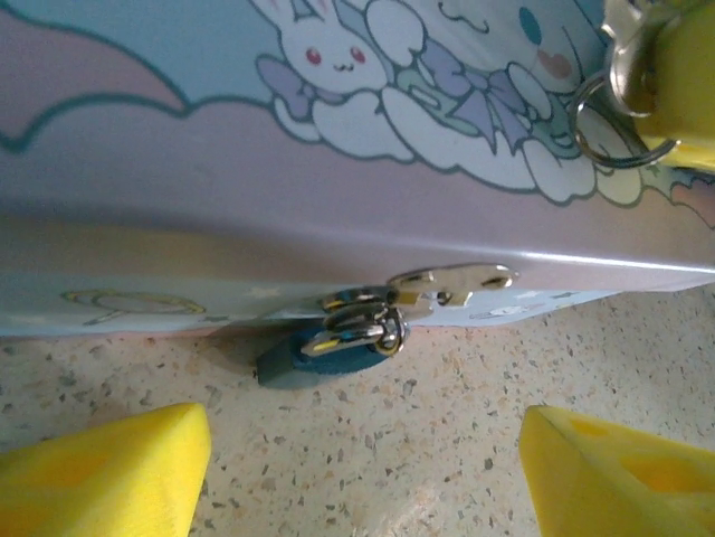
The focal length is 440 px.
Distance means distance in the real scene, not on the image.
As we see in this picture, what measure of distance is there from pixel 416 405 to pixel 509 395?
40 mm

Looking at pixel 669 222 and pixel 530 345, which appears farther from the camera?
pixel 530 345

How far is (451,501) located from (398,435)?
25mm

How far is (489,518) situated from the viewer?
0.129 m

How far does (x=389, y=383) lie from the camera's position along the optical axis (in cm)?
12.7

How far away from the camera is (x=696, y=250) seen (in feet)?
0.273

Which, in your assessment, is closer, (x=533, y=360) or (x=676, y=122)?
(x=676, y=122)

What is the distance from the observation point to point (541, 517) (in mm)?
84

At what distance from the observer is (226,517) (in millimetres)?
96

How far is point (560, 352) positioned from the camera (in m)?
0.168

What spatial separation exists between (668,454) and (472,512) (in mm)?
73

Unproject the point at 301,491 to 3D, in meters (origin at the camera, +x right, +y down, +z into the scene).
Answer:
(-0.014, 0.055, 0.106)

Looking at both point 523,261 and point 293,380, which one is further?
point 293,380

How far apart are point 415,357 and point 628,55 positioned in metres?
0.096

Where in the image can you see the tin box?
(169,168)

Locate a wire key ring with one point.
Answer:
[609, 124]

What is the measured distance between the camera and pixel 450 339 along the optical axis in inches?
5.65

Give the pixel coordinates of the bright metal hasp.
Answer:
(447,285)

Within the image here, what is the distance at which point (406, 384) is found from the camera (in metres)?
0.130

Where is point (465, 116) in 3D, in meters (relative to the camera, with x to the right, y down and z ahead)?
(0.016, -0.022, 0.063)
